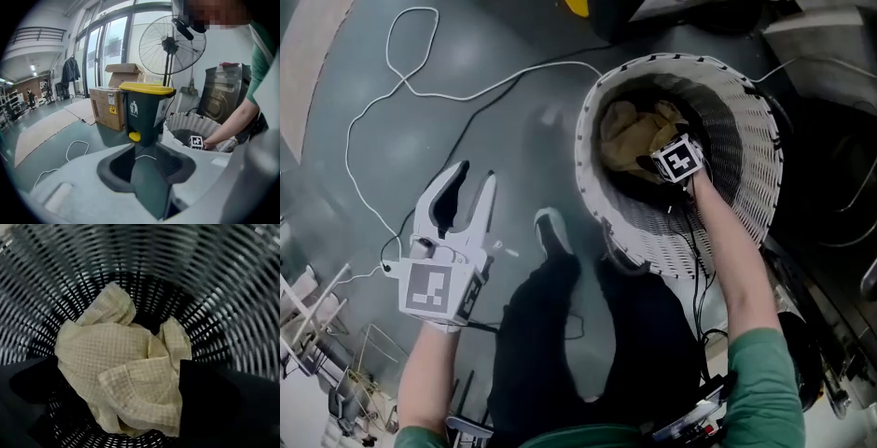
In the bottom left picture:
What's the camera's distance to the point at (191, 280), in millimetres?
about 115 millimetres
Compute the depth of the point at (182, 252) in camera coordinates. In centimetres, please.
about 9.1 centimetres
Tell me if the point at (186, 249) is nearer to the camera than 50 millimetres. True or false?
false
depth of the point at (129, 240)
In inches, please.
about 3.6 inches
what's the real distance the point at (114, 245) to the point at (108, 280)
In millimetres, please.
about 69 millimetres
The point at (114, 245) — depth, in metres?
about 0.097 metres
